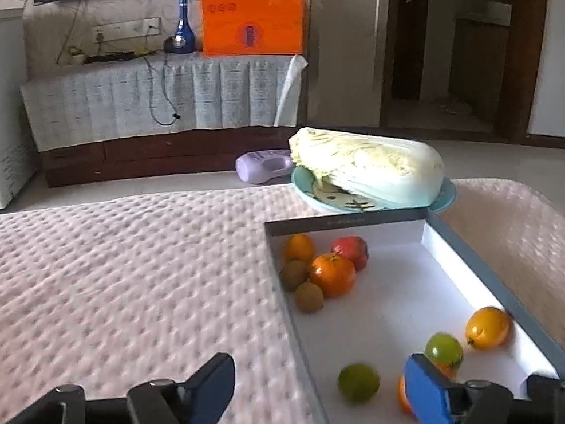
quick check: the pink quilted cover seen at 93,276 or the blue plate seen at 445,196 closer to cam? The pink quilted cover
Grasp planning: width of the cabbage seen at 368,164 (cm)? 8 centimeters
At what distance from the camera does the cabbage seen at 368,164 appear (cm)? 49 centimeters
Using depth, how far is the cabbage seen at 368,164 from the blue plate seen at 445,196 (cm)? 10 centimeters
